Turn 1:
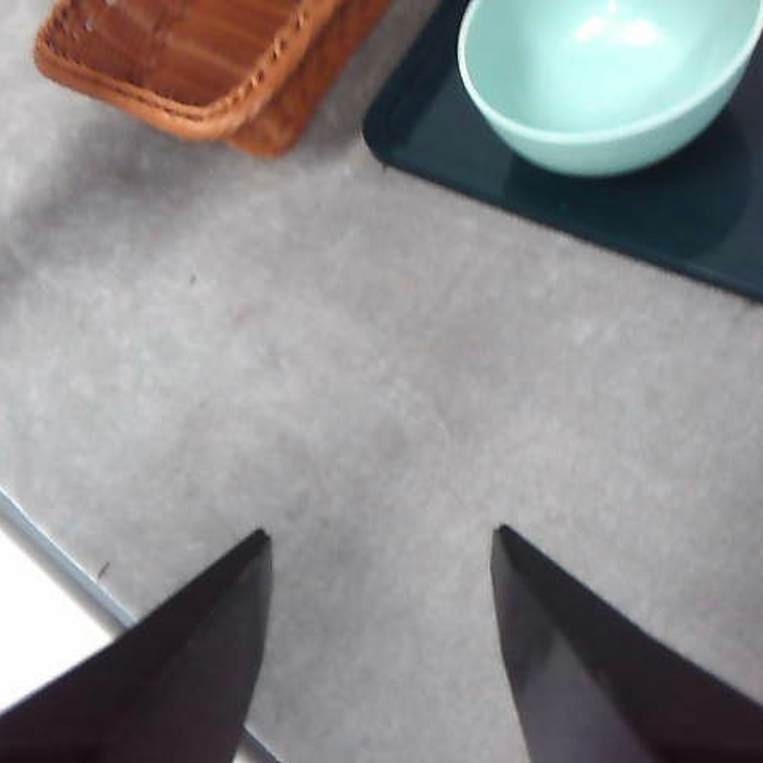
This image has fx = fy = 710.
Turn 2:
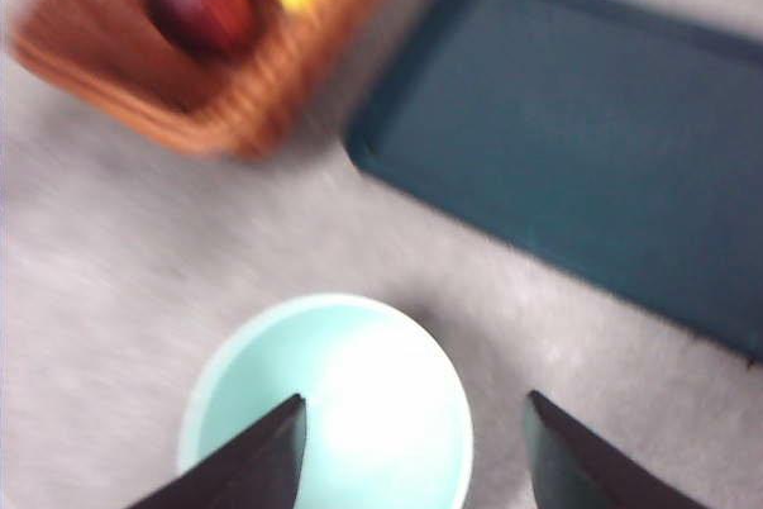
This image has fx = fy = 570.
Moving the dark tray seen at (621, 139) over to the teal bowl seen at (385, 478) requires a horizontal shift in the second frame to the left.
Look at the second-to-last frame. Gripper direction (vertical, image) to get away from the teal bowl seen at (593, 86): down.
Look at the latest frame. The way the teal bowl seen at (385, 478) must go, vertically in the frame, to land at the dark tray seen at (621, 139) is up.
